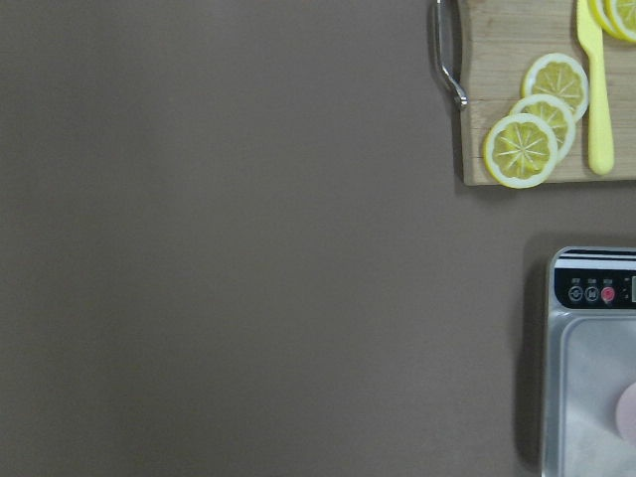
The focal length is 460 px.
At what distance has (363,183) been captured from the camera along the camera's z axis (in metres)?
0.365

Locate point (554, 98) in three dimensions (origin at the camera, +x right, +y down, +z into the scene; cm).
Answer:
(18.3, -11.1, 35.8)

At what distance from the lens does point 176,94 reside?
34.0cm

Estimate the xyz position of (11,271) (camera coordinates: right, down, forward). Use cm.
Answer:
(-21.8, 2.2, 32.7)

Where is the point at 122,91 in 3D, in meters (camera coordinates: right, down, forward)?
(-0.142, -0.108, 0.334)

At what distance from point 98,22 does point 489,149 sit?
30.2 centimetres

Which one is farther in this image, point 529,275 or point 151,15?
point 529,275

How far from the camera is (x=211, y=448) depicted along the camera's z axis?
354mm

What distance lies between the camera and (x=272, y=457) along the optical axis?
0.361 meters

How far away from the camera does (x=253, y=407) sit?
1.174 ft

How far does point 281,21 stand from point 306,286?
0.203 metres

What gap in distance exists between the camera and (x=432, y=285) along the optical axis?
1.236 ft

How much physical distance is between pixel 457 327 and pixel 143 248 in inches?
10.05

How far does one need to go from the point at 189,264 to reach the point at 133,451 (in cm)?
14.6

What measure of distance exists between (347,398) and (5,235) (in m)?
0.280

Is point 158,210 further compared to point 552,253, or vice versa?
point 552,253

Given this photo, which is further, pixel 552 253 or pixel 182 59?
pixel 552 253

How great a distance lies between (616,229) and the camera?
40.0 cm

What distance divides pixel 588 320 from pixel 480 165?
0.480 ft

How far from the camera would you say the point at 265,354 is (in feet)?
1.173

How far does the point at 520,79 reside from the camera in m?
0.362
